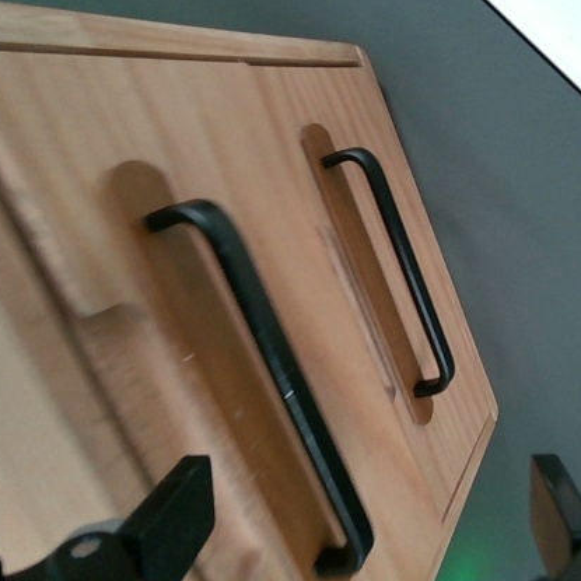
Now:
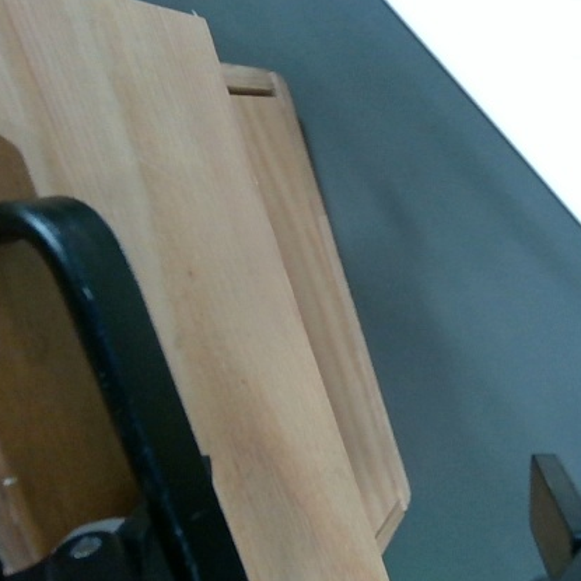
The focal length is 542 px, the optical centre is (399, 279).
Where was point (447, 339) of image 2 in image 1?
[525, 267]
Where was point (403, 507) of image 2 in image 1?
[494, 418]
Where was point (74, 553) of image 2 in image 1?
on the gripper
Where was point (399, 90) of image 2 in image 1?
[472, 50]
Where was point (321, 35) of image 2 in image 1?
[398, 8]
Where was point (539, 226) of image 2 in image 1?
out of view
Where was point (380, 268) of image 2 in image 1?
[461, 210]
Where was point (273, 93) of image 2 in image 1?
[360, 64]
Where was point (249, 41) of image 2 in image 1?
[332, 20]
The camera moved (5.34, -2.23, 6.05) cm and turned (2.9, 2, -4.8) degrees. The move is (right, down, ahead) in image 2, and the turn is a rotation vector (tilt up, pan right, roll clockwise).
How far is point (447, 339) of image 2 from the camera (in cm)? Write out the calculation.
Match in image 1: (525, 267)
Lens distortion: small
Corrected for the turn = (525, 267) rotated by (-2.9, -2, 4.8) degrees = (505, 304)
Disparity in x = 505 − 447 = 58 px
Pixels from centre = 505 − 399 = 106 px
Depth = (focal length × move right − pixels from centre × move ahead) / disparity = (542 × 5.34 − 106 × 6.05) / 58 = (2894.28 − 641.3) / 58 = 2252.98 / 58 = 38.8 cm
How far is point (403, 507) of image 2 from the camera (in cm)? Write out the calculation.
Match in image 1: (494, 418)
Lens distortion: small
Corrected for the turn = (494, 418) rotated by (-2.9, -2, 4.8) degrees = (463, 454)
Disparity in x = 463 − 403 = 60 px
Pixels from centre = 463 − 399 = 64 px
Depth = (focal length × move right − pixels from centre × move ahead) / disparity = (542 × 5.34 − 64 × 6.05) / 60 = (2894.28 − 387.2) / 60 = 2507.08 / 60 = 41.8 cm
